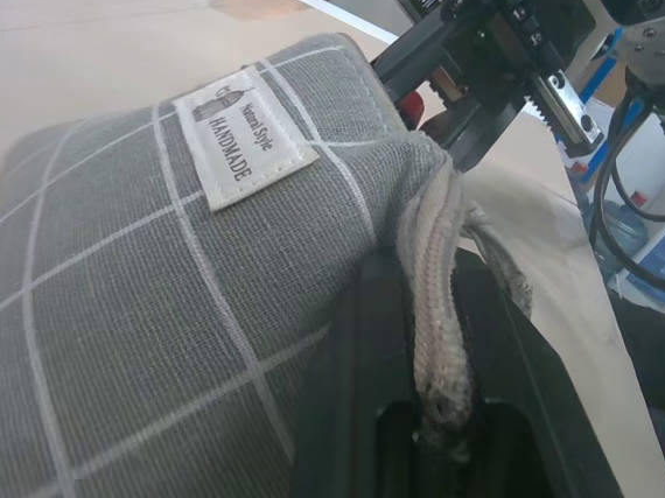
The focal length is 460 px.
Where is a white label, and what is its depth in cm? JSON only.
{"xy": [243, 133], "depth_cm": 10.9}
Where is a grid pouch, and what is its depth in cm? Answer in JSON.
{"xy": [153, 294], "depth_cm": 8.8}
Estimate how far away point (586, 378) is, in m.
0.207
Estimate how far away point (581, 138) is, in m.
0.161
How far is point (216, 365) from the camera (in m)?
0.082
